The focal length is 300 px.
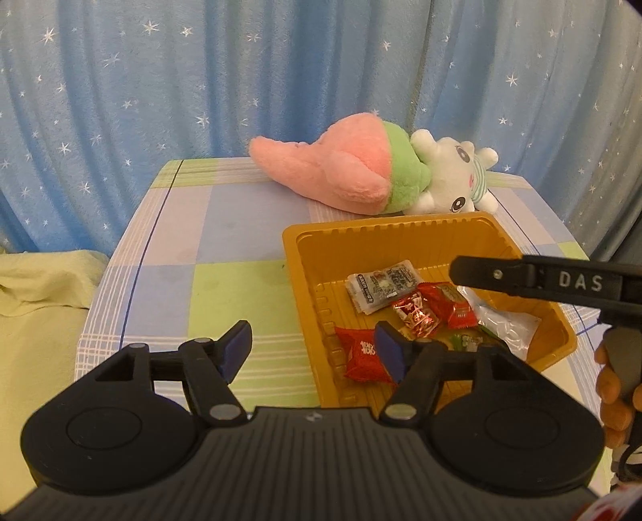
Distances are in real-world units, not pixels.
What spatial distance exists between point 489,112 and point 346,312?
0.568 metres

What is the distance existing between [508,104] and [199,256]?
688 millimetres

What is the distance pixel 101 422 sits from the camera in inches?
1.83

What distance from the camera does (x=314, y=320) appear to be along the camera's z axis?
0.226m

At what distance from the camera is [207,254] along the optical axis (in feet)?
1.156

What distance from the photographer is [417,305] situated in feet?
0.937

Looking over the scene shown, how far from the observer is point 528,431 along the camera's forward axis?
0.044 metres

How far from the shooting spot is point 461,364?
86mm

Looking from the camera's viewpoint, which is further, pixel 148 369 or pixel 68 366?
pixel 68 366

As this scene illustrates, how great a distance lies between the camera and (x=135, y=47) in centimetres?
36.9

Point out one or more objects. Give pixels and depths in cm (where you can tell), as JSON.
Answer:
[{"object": "pink-and-green plush carrot", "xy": [341, 172], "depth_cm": 32.7}, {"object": "white plush rabbit", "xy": [453, 176], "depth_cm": 37.4}, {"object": "clear bag", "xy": [505, 325]}, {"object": "grey-and-white packet", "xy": [381, 287], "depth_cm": 30.6}, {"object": "blue starred curtain", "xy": [280, 72], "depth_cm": 47.9}, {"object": "yellow plastic tray", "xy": [304, 256]}]

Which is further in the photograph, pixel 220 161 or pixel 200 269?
pixel 220 161

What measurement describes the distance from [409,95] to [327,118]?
177 mm

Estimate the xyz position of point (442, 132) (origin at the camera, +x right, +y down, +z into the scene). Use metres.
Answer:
(0.301, -0.285, 0.611)

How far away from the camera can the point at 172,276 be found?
0.325 m

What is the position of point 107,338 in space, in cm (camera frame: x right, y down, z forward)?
(-22.2, 9.0, 25.8)

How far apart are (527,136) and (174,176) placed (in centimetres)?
77.8

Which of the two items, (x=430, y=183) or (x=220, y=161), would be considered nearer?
(x=430, y=183)
